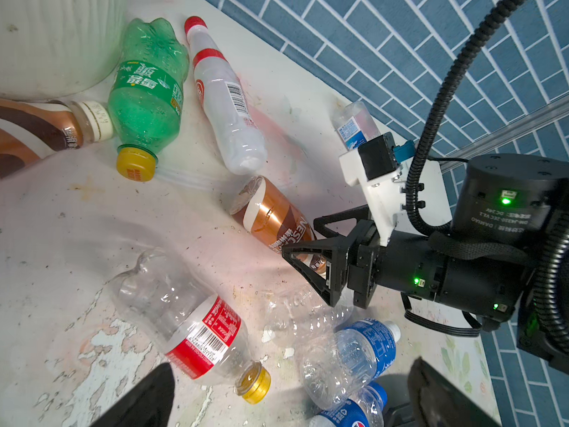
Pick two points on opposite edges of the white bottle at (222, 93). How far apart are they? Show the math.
True size ≈ 5.3 cm
Endpoints: (200, 103), (241, 86)
Apparent size = √((241 − 200)² + (103 − 86)²) = 44 px
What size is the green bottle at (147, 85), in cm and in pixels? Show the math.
True size ≈ 16.6 cm
Endpoints: (134, 180), (158, 18)
Apparent size = √((158 − 134)² + (180 − 18)²) = 164 px
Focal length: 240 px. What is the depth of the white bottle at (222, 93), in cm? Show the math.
Depth = focal length × true size / apparent size = 240 × 5.3 / 44 = 28.9 cm
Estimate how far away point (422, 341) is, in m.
0.46
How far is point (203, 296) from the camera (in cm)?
20.8
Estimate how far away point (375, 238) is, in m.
0.22
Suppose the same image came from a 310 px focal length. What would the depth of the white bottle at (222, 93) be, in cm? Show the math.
Depth = focal length × true size / apparent size = 310 × 5.3 / 44 = 37.3 cm
